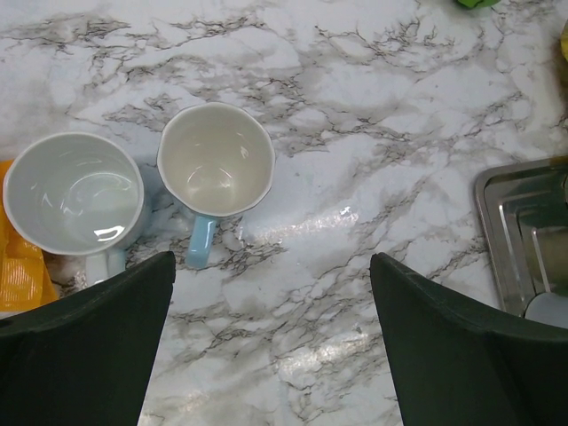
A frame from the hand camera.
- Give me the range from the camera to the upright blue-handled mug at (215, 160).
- About 12.1in from the camera.
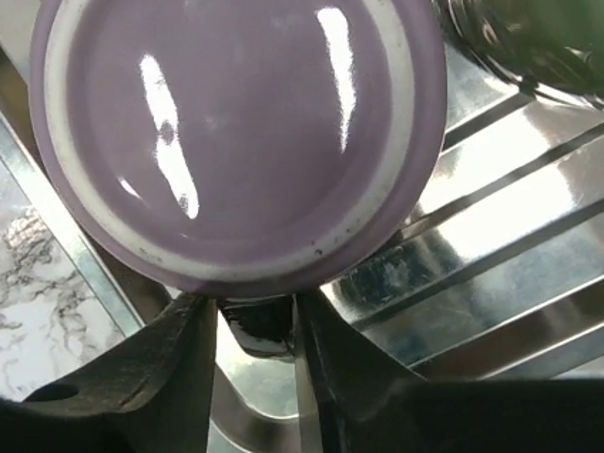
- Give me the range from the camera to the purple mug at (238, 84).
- About 4.1in from the camera.
